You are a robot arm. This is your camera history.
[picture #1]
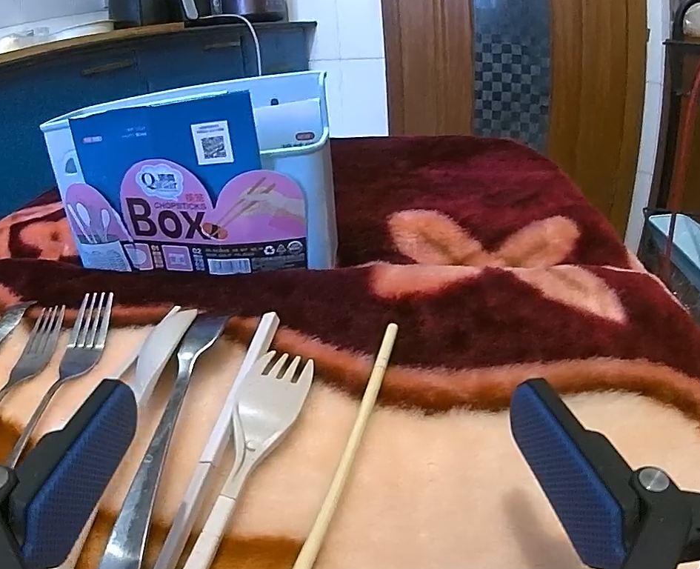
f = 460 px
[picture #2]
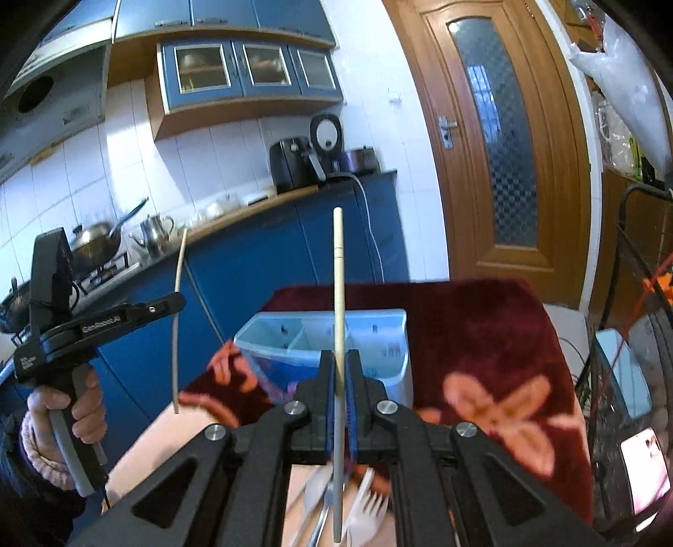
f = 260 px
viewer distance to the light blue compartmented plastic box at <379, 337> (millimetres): 267
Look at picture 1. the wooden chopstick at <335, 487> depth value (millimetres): 139
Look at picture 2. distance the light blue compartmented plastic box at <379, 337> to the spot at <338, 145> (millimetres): 1551
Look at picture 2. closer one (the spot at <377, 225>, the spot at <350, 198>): spot at <350, 198>
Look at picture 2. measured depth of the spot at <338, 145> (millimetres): 1463
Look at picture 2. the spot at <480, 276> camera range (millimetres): 1340
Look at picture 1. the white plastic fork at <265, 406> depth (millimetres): 168
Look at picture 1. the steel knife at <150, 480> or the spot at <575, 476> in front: spot at <575, 476>
